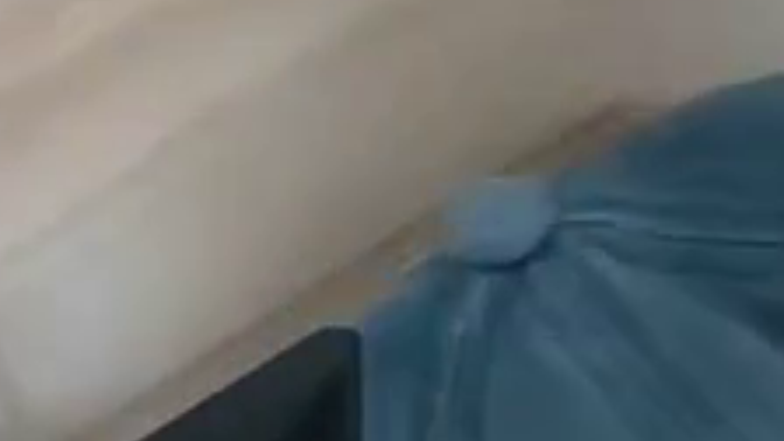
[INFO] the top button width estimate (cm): 1.6
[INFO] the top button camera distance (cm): 17.0
